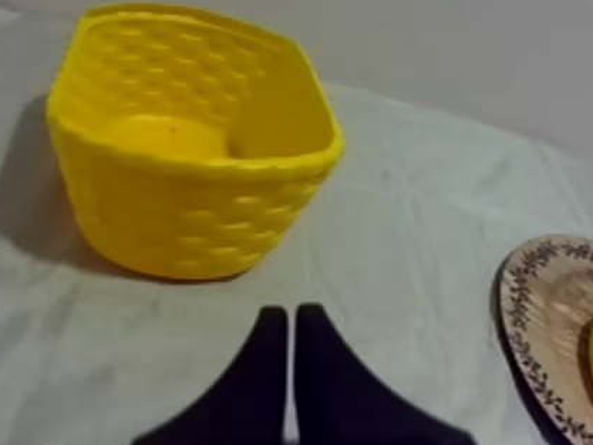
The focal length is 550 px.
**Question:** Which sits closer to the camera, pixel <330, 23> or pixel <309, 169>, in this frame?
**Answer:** pixel <309, 169>

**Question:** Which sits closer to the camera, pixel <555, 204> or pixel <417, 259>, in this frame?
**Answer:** pixel <417, 259>

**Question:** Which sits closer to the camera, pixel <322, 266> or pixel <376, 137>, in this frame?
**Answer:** pixel <322, 266>

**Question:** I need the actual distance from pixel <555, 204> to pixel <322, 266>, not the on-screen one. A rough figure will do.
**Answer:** 0.36 m

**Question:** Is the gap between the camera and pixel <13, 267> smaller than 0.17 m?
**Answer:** no

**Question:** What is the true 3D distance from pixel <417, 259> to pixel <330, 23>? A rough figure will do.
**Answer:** 0.33 m

